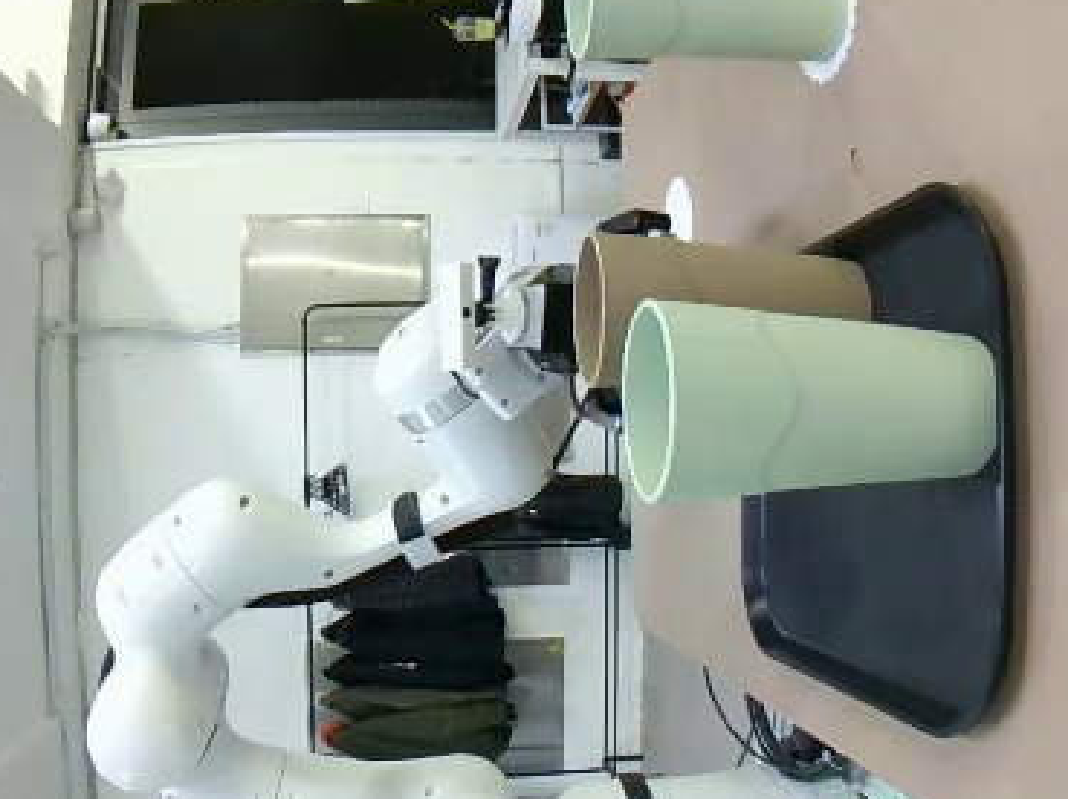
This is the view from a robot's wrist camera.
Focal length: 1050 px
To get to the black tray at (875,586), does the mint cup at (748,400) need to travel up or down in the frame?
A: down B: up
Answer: A
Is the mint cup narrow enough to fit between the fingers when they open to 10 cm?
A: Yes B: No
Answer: A
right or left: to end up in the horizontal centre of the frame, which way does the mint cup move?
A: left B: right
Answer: A
